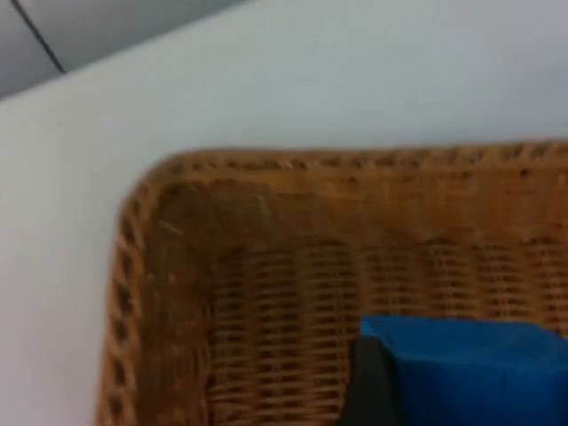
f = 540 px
Query: quick q: the spot at (x=122, y=402) farther from cam than the spot at (x=41, y=31)?
Result: No
Query: Find the distance between the spot at (x=24, y=247) and the camera. Answer in a sentence.
Result: The depth is 284mm.
Query: the camera and the spot at (x=359, y=352) less than 80mm apart?
Result: No
